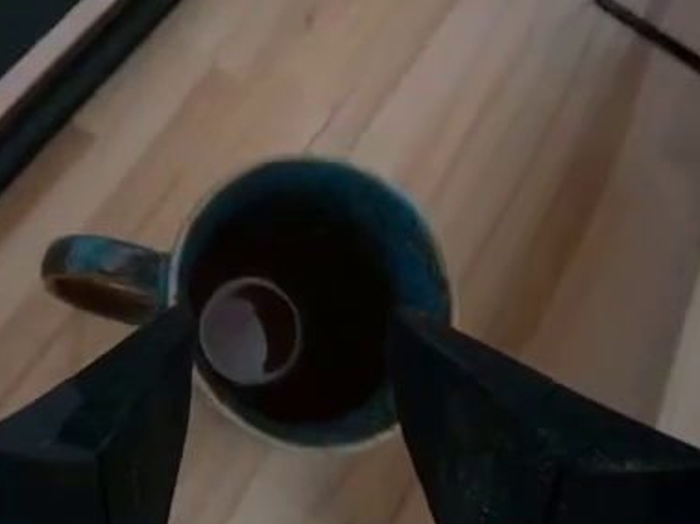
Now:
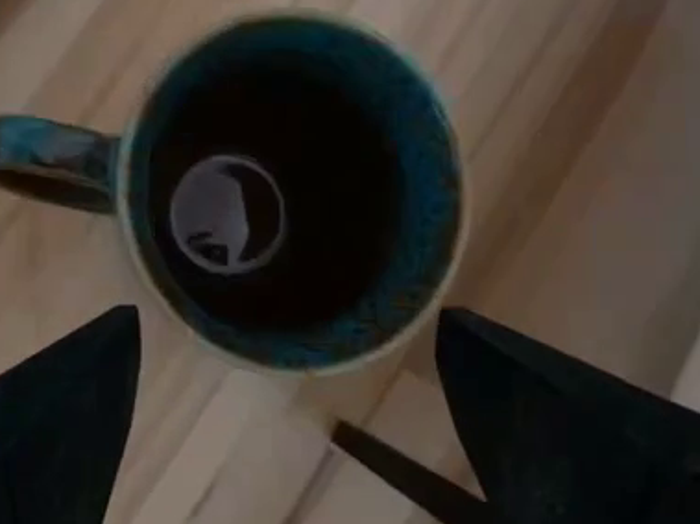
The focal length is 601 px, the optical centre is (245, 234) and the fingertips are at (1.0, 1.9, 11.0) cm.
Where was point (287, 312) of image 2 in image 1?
[304, 412]
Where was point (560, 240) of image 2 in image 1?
[552, 357]
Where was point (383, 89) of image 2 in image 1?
[377, 215]
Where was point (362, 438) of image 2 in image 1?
out of view
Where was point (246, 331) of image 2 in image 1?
[274, 420]
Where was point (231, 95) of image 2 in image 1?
[254, 223]
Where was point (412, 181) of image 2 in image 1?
[407, 290]
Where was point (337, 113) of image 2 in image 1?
[341, 236]
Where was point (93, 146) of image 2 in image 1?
[145, 259]
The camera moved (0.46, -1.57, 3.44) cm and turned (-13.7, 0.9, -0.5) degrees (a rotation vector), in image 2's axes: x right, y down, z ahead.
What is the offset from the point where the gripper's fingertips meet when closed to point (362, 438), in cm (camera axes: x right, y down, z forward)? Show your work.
Match in image 1: out of view, so can't triangulate
Depth by eye ≈ 26.8 cm
Right of the camera = (x − centre x) × depth ÷ focal length = (362 − 245) × 26.8 ÷ 601 = 5.2 cm
Down from the camera = (y − centre y) × depth ÷ focal length = (438 − 234) × 26.8 ÷ 601 = 9.1 cm
From the fingertips = (right, down, depth) − fingertips = (5.2, 9.1, 26.8) − (1.0, 1.9, 11.0) = (4.2, 7.2, 15.8) cm
Between the fingers? no
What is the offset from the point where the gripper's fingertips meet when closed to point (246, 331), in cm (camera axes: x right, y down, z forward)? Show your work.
Match in image 1: (274, 420)
Lens distortion: small
Without the rotation = (274, 420) rotated by (13.7, -0.9, 0.5) degrees = (263, 271)
Shift in y = 271 − 331 = -60 px
Pixels from centre = 271 − 234 = 37 px
Depth = (focal length × move down − pixels from centre × move ahead) ÷ shift = (601 × (-1.57) − 37 × 3.44) ÷ (-60) = (-943.57 − 127.28) ÷ (-60) = -1070.85 ÷ (-60) = 17.8 cm
Right of the camera = (x − centre x) × depth ÷ focal length = (246 − 245) × 17.8 ÷ 601 = 0.0 cm
Down from the camera = (y − centre y) × depth ÷ focal length = (331 − 234) × 17.8 ÷ 601 = 2.9 cm
From the fingertips = (right, down, depth) − fingertips = (0.0, 2.9, 17.8) − (1.0, 1.9, 11.0) = (-1.0, 1.0, 6.8) cm
Between the fingers? no
